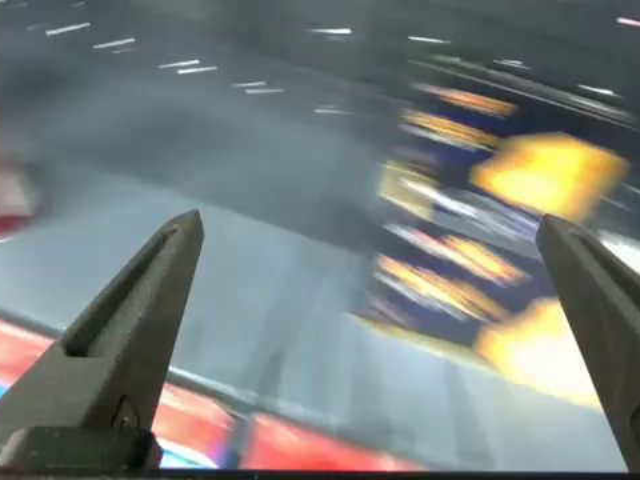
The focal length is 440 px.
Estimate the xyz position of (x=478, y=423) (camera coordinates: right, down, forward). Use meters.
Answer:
(0.097, 0.112, 0.260)

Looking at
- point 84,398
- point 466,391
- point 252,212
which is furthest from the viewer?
point 252,212

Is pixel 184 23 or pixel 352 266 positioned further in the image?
pixel 184 23

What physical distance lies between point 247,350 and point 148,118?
25.6cm

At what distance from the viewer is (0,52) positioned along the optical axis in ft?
1.452

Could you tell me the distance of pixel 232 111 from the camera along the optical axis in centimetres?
44.1

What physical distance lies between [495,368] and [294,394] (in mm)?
137

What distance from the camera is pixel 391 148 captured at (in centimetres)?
43.2

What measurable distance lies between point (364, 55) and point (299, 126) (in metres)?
0.093

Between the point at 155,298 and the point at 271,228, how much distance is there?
255mm

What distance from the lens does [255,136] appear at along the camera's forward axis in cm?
42.3

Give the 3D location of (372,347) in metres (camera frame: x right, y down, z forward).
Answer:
(0.035, 0.071, 0.286)

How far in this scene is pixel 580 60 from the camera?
373 mm

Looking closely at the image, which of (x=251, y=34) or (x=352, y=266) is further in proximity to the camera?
(x=251, y=34)

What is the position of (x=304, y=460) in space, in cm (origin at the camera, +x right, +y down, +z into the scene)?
(-0.8, 12.4, 24.6)

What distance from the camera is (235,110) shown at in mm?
442

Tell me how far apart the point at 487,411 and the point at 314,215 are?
0.636 feet

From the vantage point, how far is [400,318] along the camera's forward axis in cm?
30.6

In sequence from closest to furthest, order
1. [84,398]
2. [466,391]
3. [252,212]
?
[84,398] → [466,391] → [252,212]

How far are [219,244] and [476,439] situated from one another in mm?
214

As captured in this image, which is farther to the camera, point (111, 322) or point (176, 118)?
point (176, 118)

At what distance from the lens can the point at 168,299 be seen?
3.88 inches

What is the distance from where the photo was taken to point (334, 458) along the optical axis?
0.244 metres
